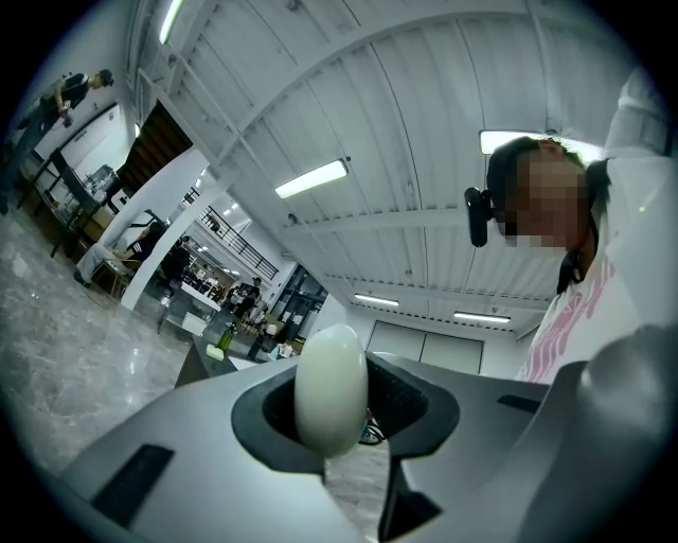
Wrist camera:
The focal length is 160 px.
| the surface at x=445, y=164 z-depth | 1.26 m |
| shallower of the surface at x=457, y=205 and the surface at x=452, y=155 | the surface at x=452, y=155 |
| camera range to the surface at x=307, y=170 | 2.00 m |
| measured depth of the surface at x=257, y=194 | 2.83 m |
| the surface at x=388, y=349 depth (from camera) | 4.69 m |
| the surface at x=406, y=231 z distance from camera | 2.22 m |
